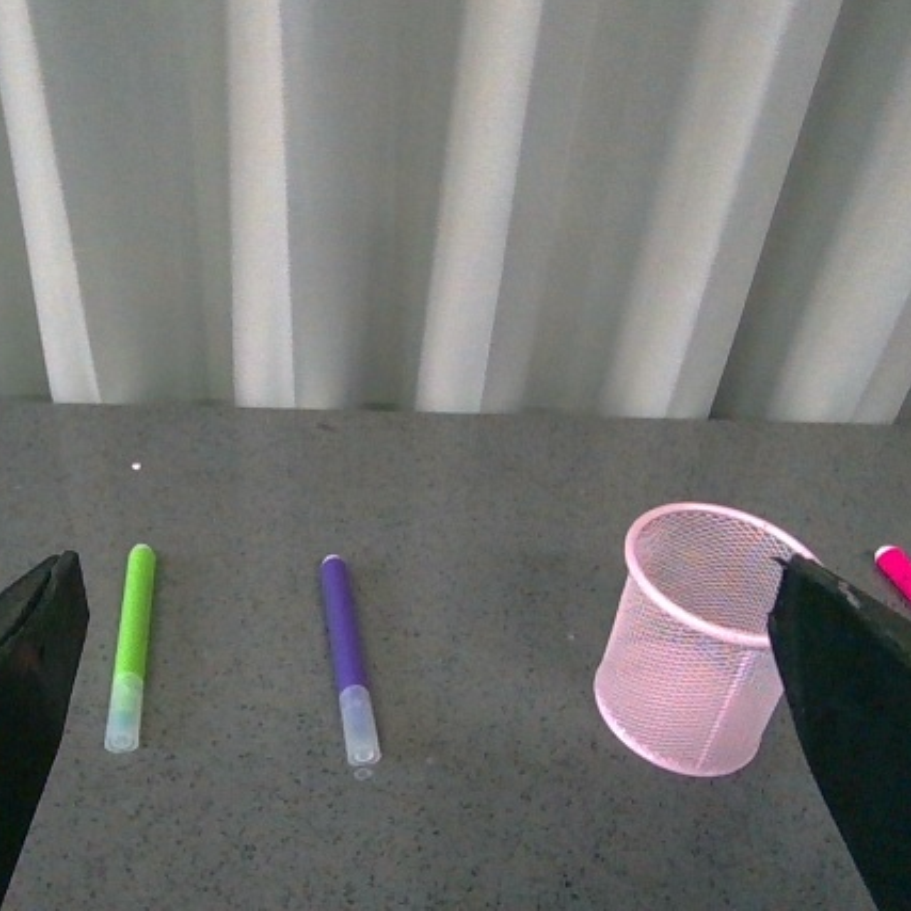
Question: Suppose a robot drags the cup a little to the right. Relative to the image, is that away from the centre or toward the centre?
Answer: away from the centre

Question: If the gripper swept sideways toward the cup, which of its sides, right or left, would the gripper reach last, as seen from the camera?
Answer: right

